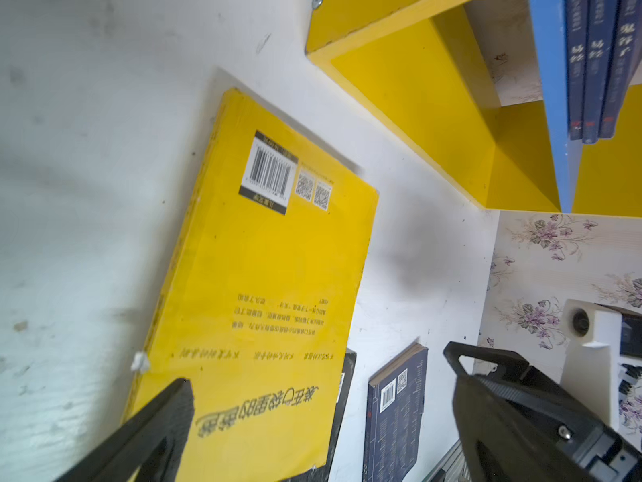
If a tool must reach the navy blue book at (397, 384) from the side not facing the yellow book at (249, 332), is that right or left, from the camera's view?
right

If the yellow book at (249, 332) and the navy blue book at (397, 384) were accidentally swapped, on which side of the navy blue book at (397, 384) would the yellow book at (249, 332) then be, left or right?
right

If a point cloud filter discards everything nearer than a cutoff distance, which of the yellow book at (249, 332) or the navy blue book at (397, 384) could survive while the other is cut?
the navy blue book

